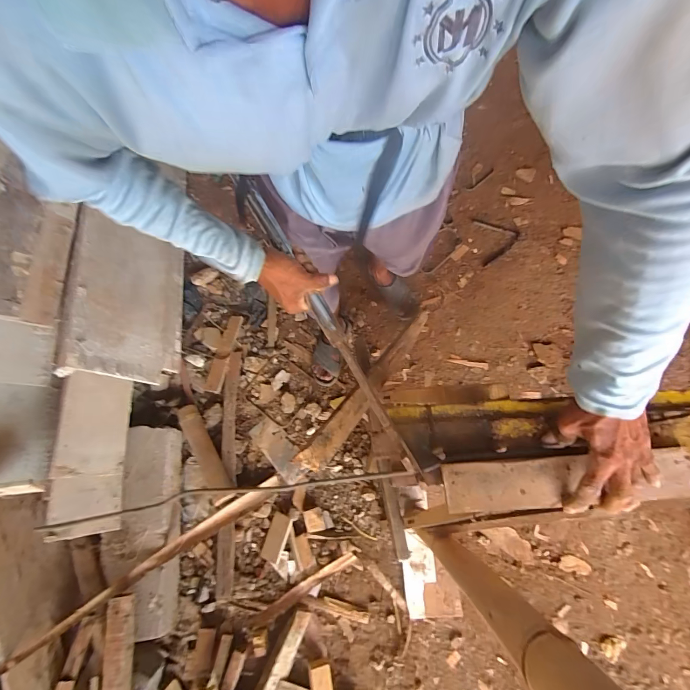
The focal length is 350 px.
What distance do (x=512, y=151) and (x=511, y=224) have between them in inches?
15.96

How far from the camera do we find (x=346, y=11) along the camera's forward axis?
7.40 inches

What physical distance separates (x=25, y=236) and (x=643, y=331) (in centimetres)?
142.7

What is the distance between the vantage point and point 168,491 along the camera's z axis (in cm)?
112.3

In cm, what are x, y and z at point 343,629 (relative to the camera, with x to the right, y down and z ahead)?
(-0.5, 88.8, 110.2)

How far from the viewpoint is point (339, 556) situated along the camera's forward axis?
3.751 feet

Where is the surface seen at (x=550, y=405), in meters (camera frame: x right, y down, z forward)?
(0.296, 0.087, 0.507)

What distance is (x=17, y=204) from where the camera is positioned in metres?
1.026

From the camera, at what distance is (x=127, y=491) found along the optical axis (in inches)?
42.79

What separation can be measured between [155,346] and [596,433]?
1.221 meters

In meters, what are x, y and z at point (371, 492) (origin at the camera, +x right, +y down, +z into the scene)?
(0.091, 0.508, 1.216)

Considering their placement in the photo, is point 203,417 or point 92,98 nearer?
point 92,98

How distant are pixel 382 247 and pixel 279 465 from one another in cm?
84.8

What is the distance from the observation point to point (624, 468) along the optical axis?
0.423 m

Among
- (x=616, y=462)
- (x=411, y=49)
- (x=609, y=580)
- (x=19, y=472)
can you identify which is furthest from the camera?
(x=609, y=580)

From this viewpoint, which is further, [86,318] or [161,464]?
[161,464]

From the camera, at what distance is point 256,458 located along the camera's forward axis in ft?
4.086

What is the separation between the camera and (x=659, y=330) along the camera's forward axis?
13.08 inches

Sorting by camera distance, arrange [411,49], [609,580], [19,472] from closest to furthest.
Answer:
[411,49]
[19,472]
[609,580]

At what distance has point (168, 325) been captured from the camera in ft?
4.143

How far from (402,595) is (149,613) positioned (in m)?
0.735

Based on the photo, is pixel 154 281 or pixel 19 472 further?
pixel 154 281

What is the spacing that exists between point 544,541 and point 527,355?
2.072 feet
